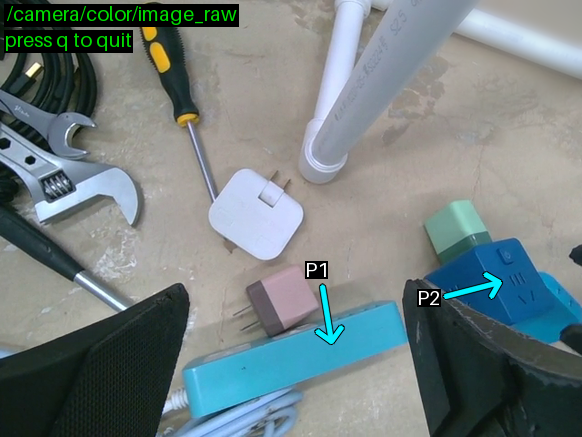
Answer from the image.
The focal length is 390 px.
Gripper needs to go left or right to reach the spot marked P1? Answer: right
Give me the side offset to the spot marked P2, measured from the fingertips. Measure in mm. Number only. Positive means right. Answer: 132
